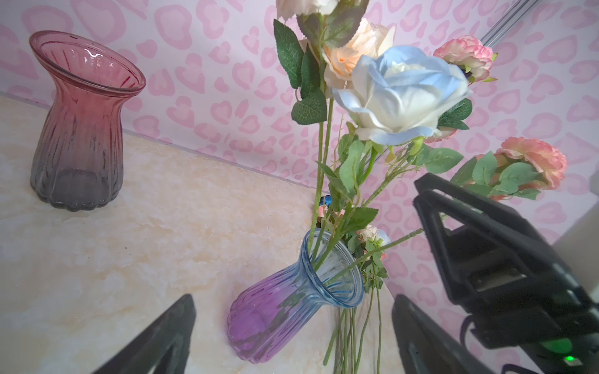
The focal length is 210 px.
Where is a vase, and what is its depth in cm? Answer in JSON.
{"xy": [75, 181], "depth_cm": 30.2}
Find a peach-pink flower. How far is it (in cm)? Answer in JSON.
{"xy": [465, 52], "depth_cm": 27.9}
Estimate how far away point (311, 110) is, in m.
0.17
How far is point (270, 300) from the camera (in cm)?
29.9
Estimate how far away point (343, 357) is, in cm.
44.2
